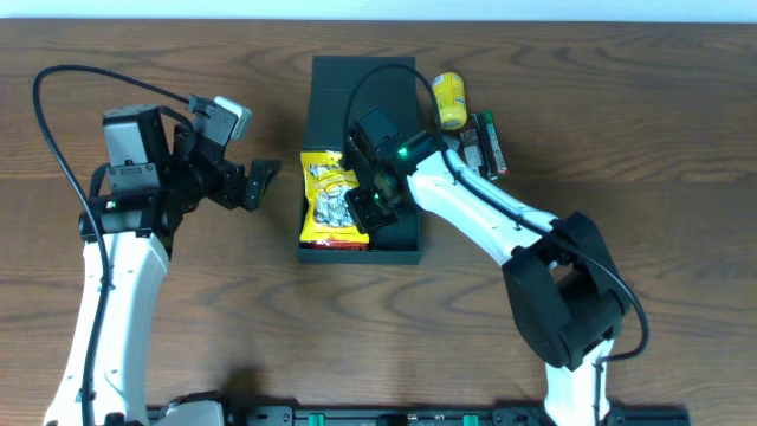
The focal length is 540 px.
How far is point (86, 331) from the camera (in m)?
0.441
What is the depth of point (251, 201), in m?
0.691
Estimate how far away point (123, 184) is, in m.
0.564
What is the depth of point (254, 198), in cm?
68.6
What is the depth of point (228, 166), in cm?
65.7
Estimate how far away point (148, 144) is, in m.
0.568
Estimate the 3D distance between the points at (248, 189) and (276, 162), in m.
0.060
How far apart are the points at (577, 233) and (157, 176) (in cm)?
42.0
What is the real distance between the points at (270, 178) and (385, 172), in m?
0.178
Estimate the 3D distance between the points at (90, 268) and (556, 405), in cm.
53.2
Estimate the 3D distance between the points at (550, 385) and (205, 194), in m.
0.468
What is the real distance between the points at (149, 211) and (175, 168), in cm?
13.0
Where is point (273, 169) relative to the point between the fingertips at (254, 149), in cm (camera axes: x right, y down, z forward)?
3.1, 3.0, -2.2
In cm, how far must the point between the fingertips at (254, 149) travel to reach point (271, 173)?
5.2
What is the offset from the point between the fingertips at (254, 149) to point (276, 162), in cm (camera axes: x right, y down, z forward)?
3.7, 2.2, -3.7
